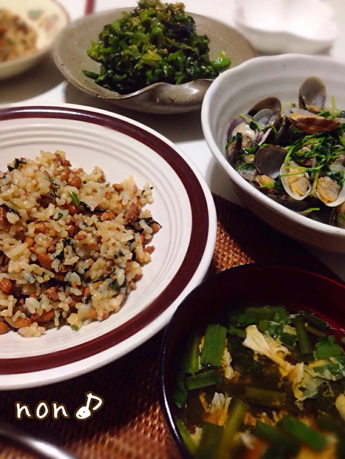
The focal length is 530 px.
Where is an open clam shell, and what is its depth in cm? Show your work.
Pixel: (312, 122)
Edges: (289, 118), (338, 126)
Span in pixels = √((338 - 289)² + (126 - 118)²) = 50 px
Physical span ≈ 3.9 cm
Distance from the camera = focal length × physical span / span in pixels = 530 × 3.9 / 50 = 41.3 cm
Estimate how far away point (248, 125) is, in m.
0.447
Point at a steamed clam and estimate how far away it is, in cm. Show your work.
Pixel: (295, 180)
Edges: (285, 162), (304, 198)
Span in pixels = √((304 - 285)² + (198 - 162)²) = 41 px
Physical span ≈ 3.1 cm
Distance from the camera = focal length × physical span / span in pixels = 530 × 3.1 / 41 = 40.1 cm
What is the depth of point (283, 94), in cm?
47.7
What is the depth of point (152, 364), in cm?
33.7
